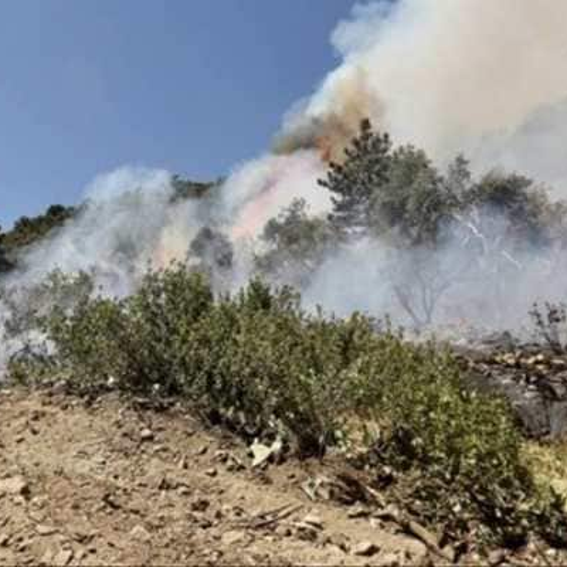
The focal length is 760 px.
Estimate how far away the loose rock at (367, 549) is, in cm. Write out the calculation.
Edge pixels: (350, 549), (380, 549)
Actual size ≈ 15.7 cm
Apparent size = 380 - 350 = 30 px
Depth = focal length * actual size / apparent size = 760 * 15.7 / 30 = 397.7 cm
